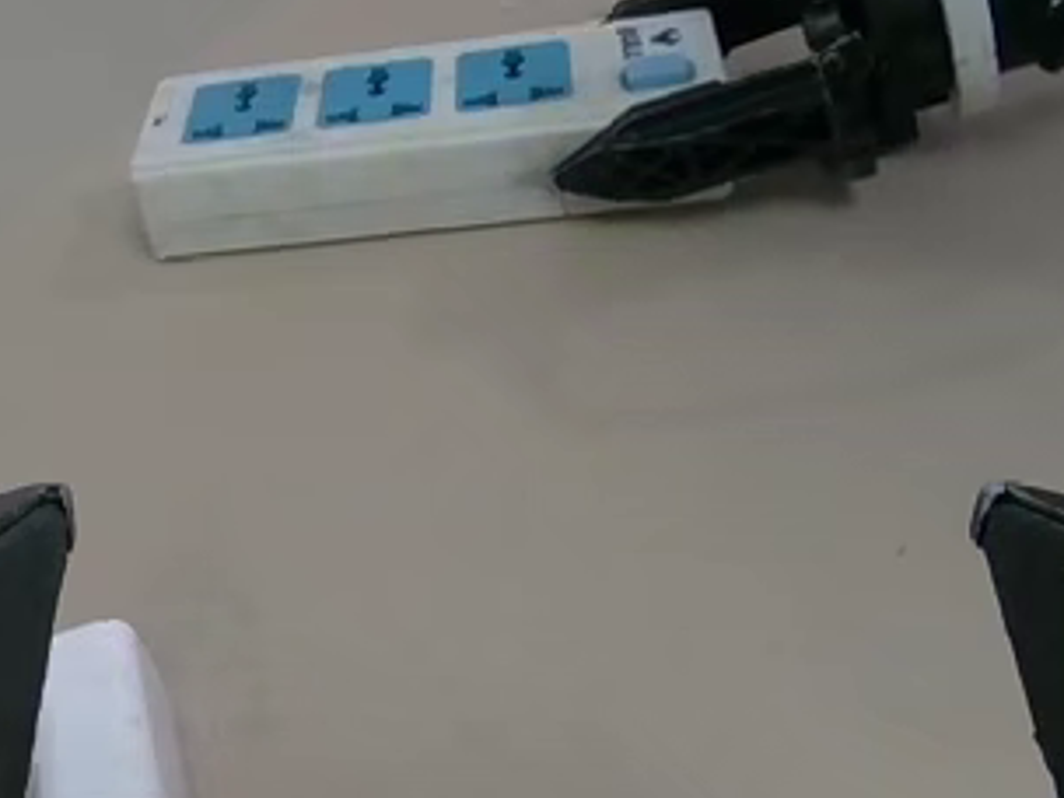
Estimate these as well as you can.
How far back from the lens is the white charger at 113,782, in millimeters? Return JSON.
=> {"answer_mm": 243}
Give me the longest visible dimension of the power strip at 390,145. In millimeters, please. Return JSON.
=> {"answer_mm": 138}
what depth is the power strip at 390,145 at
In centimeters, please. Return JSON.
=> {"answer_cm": 38.5}
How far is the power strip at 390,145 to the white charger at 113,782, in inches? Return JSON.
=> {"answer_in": 8.1}
